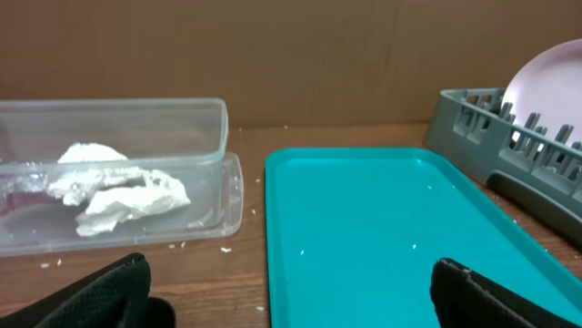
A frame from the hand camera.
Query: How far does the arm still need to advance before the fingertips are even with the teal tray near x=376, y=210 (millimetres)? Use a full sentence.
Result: Along the gripper's pointing direction, the teal tray near x=376, y=210 lies ahead of the fingertips by 252 millimetres.
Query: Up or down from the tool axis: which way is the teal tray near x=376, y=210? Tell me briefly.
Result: Go down.
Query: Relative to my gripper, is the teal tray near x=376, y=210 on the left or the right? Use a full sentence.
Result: With the gripper as reference, the teal tray near x=376, y=210 sits to the right.
